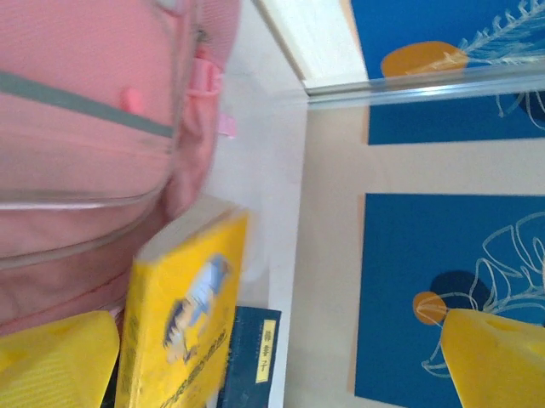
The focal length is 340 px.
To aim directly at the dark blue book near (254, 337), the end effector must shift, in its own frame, down.
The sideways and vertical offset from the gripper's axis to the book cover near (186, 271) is 6.2cm to the left and 6.9cm down.
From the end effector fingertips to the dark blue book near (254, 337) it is 43.4cm.
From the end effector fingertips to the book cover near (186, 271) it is 14.8cm.
